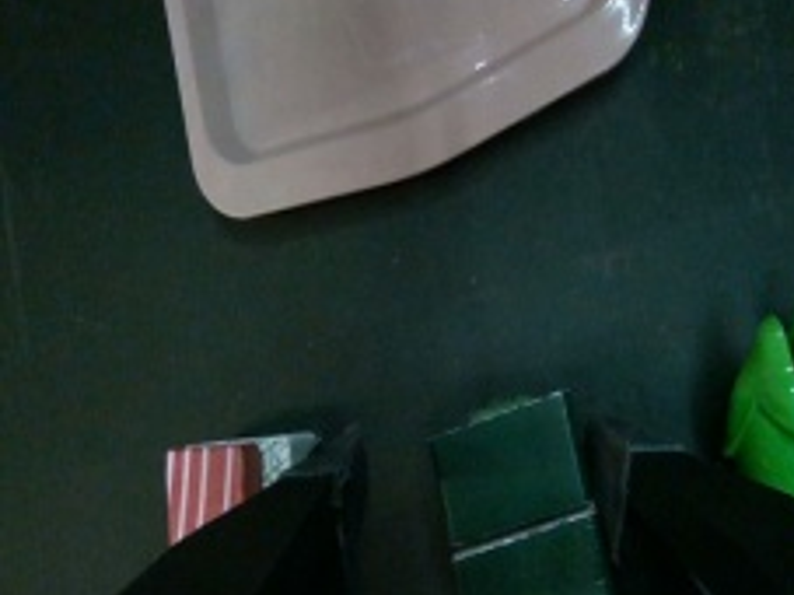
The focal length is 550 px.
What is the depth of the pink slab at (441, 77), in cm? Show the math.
Real size ≈ 13.8 cm
Edges: (176, 77), (599, 77)
Size in pixels = 599 - 176 = 423 px
Depth = focal length · real size / size in pixels = 550 · 13.8 / 423 = 17.9 cm
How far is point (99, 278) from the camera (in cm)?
19.6
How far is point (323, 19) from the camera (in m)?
0.183
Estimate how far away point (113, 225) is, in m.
0.196
